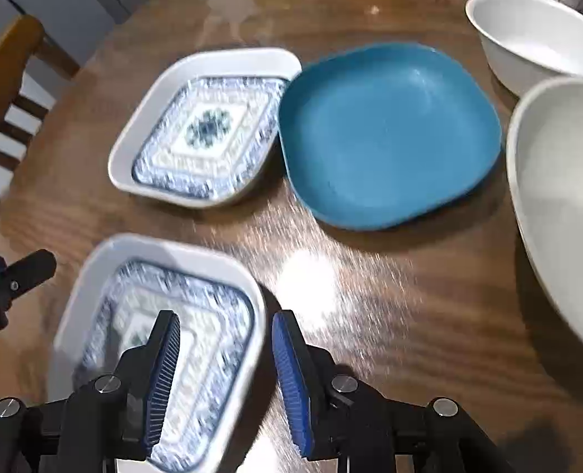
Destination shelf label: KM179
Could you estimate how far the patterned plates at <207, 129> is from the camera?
256 millimeters.
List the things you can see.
Patterned dishes, a blue dish, white dishes, wooden table, gripper
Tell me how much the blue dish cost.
Can't tell from the photo
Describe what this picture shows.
A black gripper with blue-lined fingers is over a shiny brown wooden table holding two blue-and-white patterned dishes, a plain blue dish and some white dishware.
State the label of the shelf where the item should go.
The item should go to the shelf labelled KM179.
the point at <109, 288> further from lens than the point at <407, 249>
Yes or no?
Yes.
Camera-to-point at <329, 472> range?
143 millimeters.
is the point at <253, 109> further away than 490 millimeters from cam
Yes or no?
No.
